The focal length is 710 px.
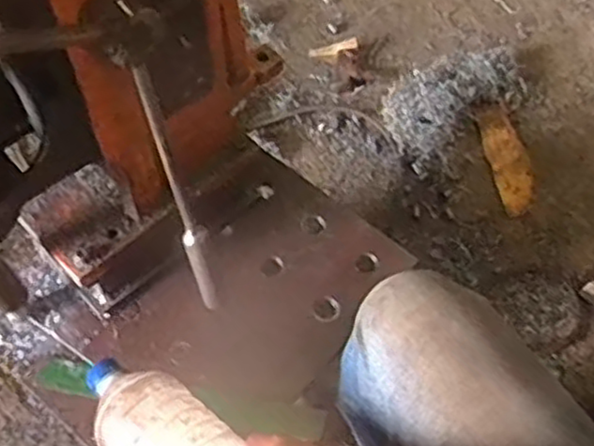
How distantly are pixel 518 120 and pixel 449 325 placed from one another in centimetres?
95.1

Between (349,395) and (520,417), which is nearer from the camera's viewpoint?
(520,417)

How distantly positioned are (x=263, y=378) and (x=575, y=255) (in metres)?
0.757

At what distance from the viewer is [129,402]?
626 mm

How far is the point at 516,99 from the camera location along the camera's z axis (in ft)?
4.758

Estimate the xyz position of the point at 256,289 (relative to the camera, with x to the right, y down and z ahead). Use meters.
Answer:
(-0.045, 0.076, 0.819)

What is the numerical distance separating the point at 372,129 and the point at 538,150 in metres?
0.340

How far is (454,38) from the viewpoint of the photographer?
5.240ft

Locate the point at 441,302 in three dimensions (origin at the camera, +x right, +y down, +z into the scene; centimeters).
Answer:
(12.6, 7.0, 61.4)

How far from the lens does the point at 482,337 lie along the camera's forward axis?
1.937ft

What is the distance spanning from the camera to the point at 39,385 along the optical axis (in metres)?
0.753

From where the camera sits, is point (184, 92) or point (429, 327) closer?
point (429, 327)

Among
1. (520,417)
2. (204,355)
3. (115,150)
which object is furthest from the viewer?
(204,355)

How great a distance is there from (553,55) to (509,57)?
13.6cm

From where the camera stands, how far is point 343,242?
2.790 ft

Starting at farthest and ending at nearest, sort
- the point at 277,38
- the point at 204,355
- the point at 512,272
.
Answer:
the point at 277,38 → the point at 512,272 → the point at 204,355

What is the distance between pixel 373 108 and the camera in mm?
1455

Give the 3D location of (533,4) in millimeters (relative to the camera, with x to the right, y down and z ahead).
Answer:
(570, -528, 1663)

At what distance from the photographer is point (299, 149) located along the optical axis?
1418 mm

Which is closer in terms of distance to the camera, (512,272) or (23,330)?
(23,330)

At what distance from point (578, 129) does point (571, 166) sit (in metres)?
0.117

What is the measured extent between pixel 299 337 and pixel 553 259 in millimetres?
674

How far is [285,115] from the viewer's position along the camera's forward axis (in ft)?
4.843
